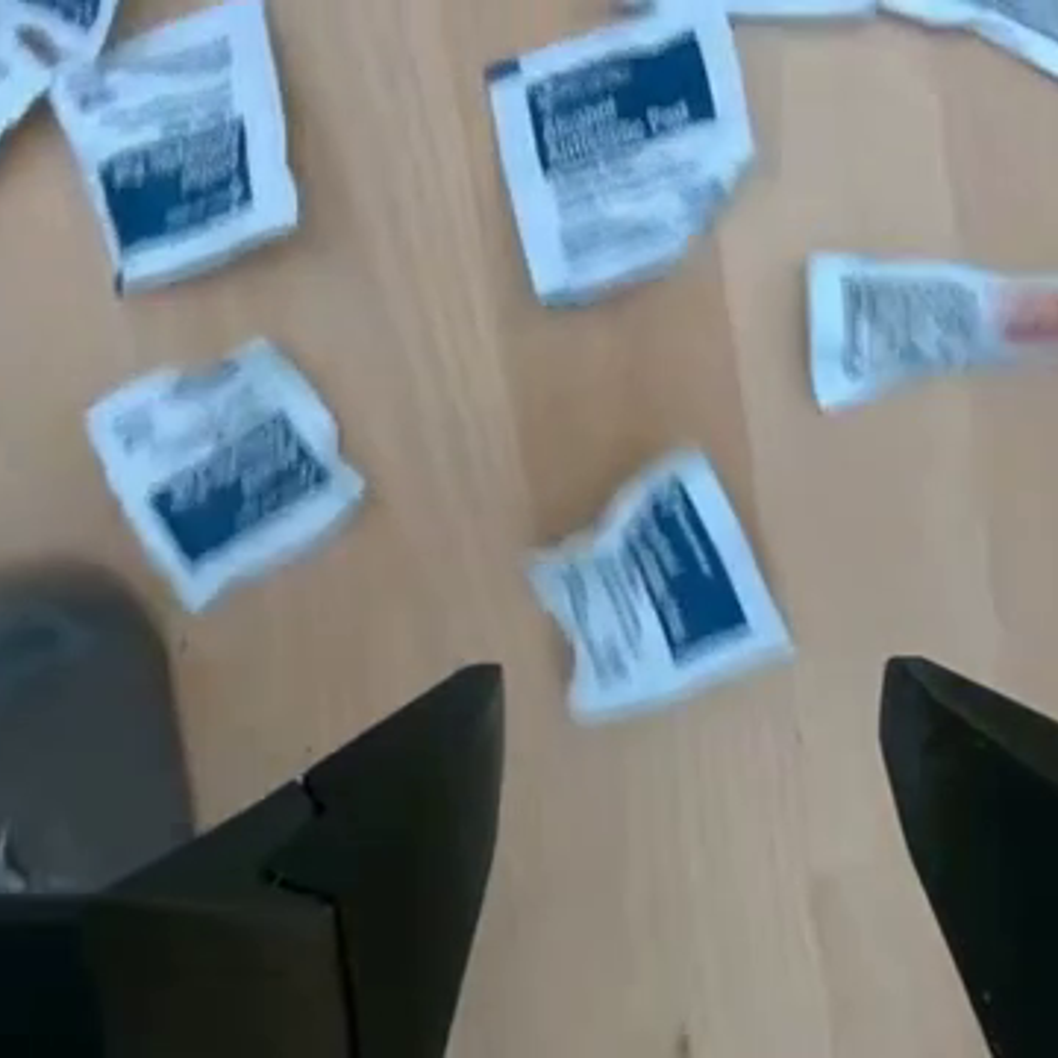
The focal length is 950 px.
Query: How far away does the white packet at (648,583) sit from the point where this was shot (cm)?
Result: roughly 20 centimeters
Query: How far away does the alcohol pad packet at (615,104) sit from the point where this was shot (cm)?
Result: roughly 19 centimeters
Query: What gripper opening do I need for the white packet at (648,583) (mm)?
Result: roughly 44 millimeters
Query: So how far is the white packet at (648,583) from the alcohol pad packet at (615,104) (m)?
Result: roughly 0.10 meters
